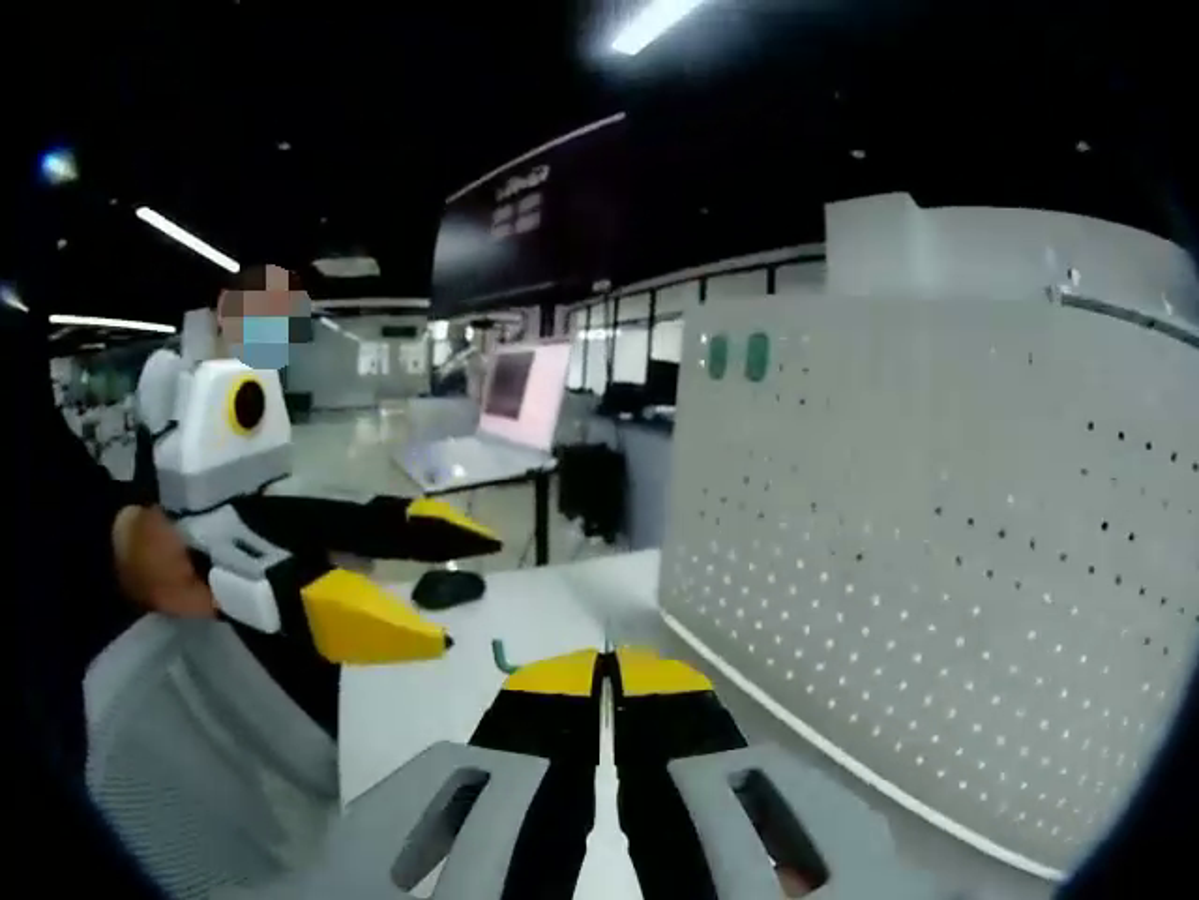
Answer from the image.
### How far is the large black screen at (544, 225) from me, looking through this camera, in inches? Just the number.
24.4

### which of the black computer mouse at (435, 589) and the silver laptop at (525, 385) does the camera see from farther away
silver laptop

